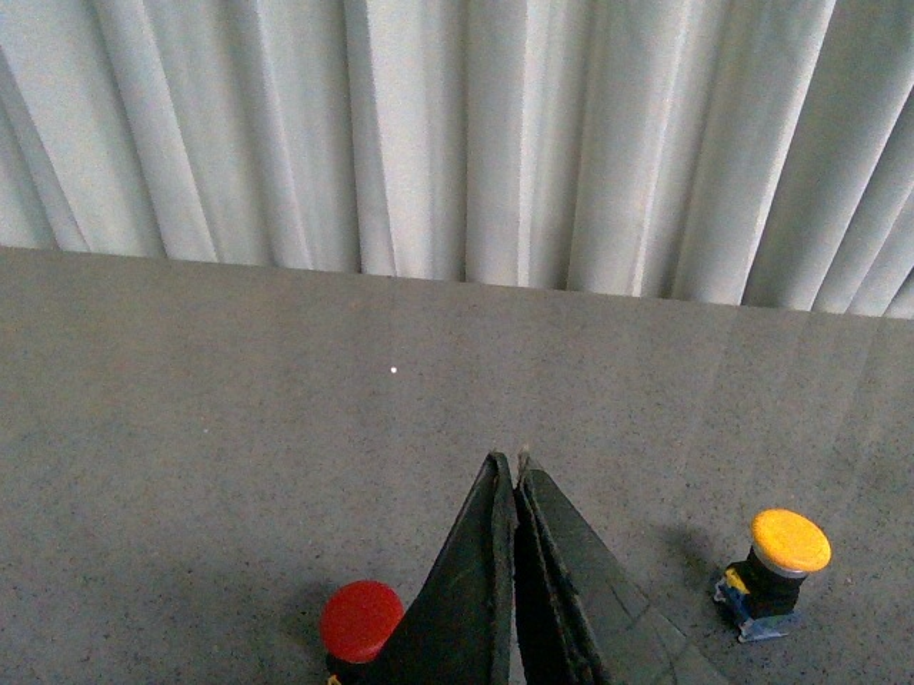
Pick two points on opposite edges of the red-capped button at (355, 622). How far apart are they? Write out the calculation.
Real span ~ 3.7 cm
Edges: (333, 657), (381, 584)
Span in the image = sqrt((381 - 333)**2 + (657 - 584)**2) = 87 px
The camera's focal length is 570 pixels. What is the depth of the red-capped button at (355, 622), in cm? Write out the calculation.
Distance = focal length * real span / span in the image = 570 * 3.7 / 87 = 24.2 cm
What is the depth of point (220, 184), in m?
0.717
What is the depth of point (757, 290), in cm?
70.1
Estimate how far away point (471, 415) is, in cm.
49.7
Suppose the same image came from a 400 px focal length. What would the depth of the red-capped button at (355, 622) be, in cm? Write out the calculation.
Distance = focal length * real span / span in the image = 400 * 3.7 / 87 = 17.0 cm
